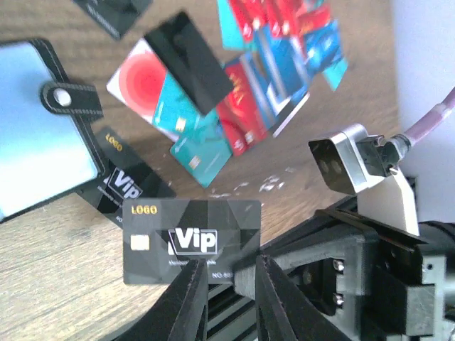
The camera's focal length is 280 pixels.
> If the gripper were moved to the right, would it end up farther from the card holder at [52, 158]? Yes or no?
Yes.
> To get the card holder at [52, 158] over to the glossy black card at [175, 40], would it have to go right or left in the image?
Right.
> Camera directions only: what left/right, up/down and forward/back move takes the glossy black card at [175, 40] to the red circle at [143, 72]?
Left by 0.9 inches / down by 1.3 inches / back by 0.6 inches.
